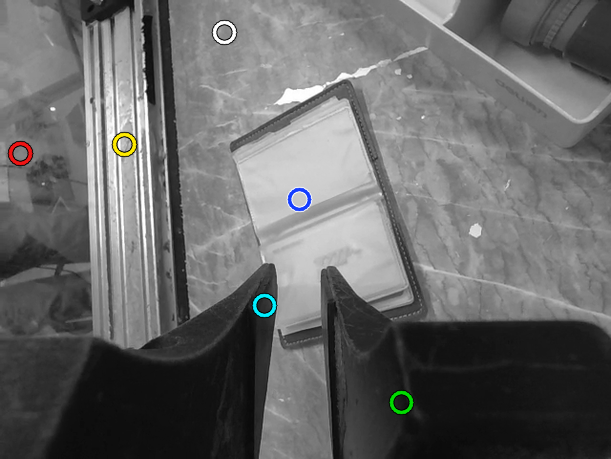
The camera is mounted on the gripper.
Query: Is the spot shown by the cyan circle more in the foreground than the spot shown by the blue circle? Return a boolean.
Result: True
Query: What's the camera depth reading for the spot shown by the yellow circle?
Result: 355 mm.
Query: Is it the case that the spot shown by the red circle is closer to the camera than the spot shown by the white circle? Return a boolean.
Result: False
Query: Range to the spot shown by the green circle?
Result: 38 mm.
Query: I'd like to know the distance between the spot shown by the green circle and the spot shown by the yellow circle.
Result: 380 mm.
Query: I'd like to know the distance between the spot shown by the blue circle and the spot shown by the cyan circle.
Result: 141 mm.
